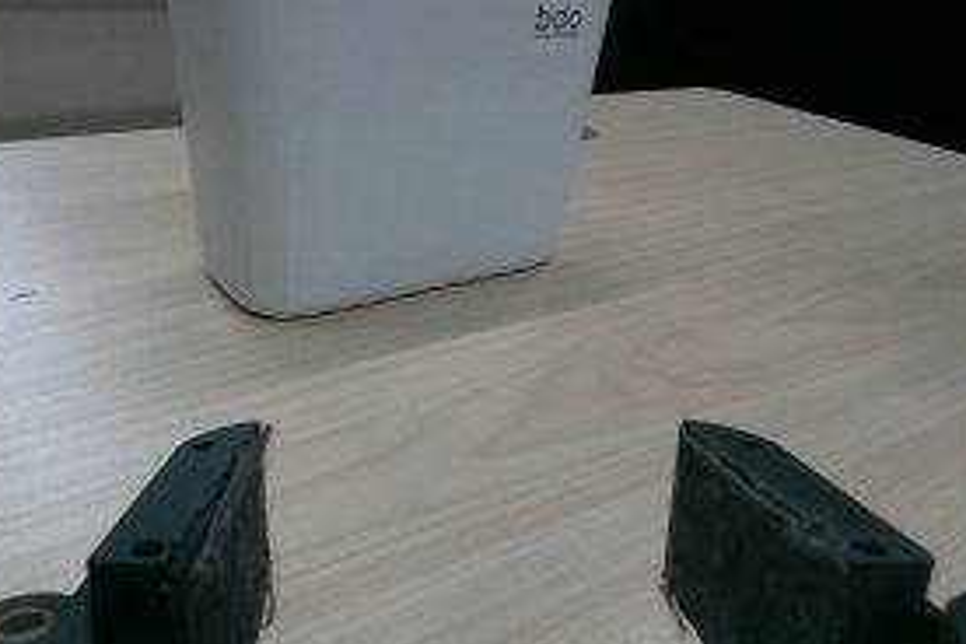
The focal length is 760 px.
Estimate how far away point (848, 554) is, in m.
0.067
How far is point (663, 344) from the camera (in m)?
0.271
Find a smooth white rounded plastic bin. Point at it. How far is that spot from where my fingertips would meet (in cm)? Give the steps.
Where the fingertips would meet: at (474, 470), depth ≈ 11.4 cm
Smooth white rounded plastic bin: at (386, 113), depth ≈ 23.6 cm
Forward = object depth - fingertip depth = 23.6 - 11.4 = 12.2 cm
Right of the fingertips ≈ -1.7 cm
Down from the fingertips ≈ -10.3 cm
Straight-line distance = sqrt(forward^2 + right^2 + down^2) = sqrt(12.2^2 + (-1.7)^2 + (-10.3)^2) = 16.1 cm
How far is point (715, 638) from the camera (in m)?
0.090
